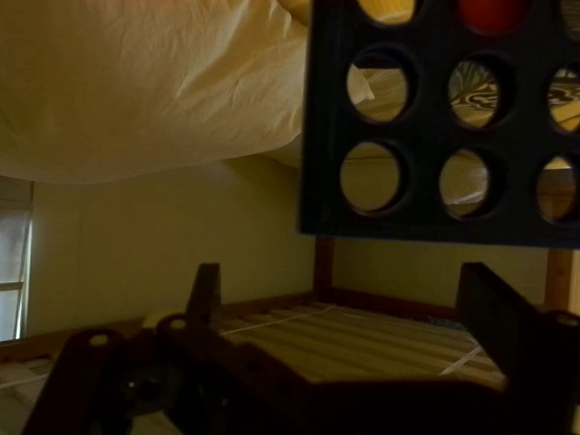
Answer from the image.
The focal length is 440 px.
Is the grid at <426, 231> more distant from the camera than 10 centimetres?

Yep

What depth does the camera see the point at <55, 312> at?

117.1 centimetres

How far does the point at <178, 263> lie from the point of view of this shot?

149.0 centimetres

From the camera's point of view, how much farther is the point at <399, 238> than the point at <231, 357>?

6.4 centimetres

